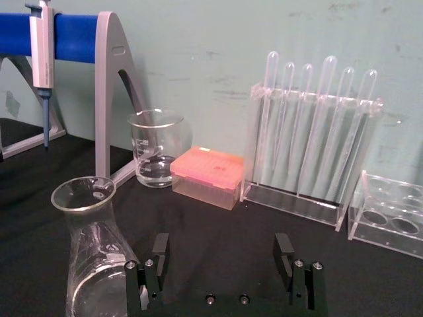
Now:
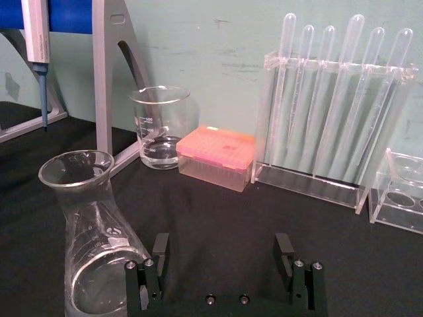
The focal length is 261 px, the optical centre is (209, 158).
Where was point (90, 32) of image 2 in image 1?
[92, 62]
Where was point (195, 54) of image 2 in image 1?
[189, 81]
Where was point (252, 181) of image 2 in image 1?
[241, 200]
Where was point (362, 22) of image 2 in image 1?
[335, 62]
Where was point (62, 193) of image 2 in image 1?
[70, 215]
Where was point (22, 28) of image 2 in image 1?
[28, 55]
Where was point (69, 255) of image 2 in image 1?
[72, 270]
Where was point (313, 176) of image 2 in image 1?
[297, 195]
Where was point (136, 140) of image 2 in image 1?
[132, 159]
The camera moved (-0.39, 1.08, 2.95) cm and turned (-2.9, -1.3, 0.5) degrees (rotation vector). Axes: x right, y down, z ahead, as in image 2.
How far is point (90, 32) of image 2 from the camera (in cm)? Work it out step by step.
Match in image 1: (92, 62)
Lens distortion: small
Corrected for the turn = (92, 62) rotated by (2.9, 1.3, -0.5) degrees = (96, 49)
Shift in y = 49 - 32 = 17 px
Pixels from centre = 49 - 158 = -109 px
Depth = (focal length × move down - pixels from centre × move ahead) / shift = (261 × 1.08 - (-109) × 2.95) / 17 = (281.88 - (-321.55)) / 17 = 603.43 / 17 = 35.5 cm
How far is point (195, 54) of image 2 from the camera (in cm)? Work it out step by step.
Match in image 1: (189, 81)
Lens distortion: small
Corrected for the turn = (189, 81) rotated by (2.9, 1.3, -0.5) degrees = (194, 67)
Shift in y = 67 - 54 = 13 px
Pixels from centre = 67 - 158 = -91 px
Depth = (focal length × move down - pixels from centre × move ahead) / shift = (261 × 1.08 - (-91) × 2.95) / 13 = (281.88 - (-268.45)) / 13 = 550.33 / 13 = 42.3 cm
